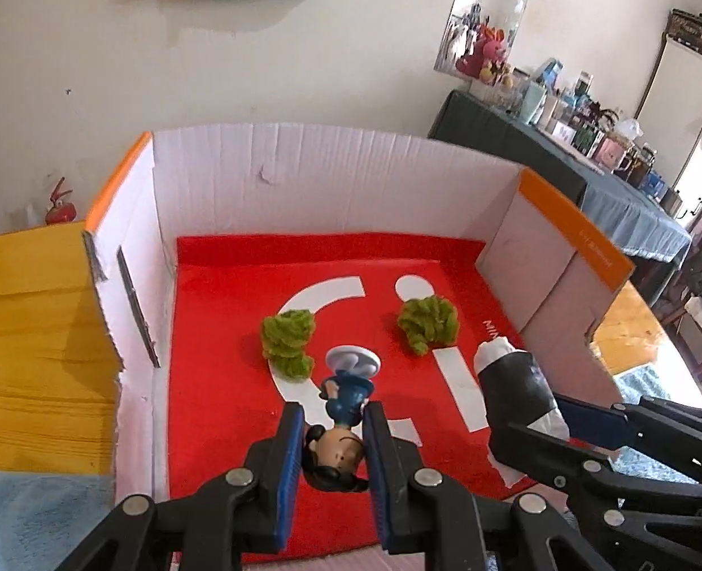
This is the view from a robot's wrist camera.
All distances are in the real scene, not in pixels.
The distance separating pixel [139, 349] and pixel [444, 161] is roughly 23.2 centimeters.
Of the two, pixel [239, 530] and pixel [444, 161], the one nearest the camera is pixel [239, 530].
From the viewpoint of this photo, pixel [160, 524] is 5.6 centimeters away.
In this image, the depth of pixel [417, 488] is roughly 7.0 centimeters.
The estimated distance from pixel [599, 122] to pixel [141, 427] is 180.0 centimeters.
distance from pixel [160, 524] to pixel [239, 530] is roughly 1.9 centimeters
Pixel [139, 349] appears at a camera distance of 15.2 centimeters.
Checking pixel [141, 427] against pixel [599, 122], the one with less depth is pixel [141, 427].
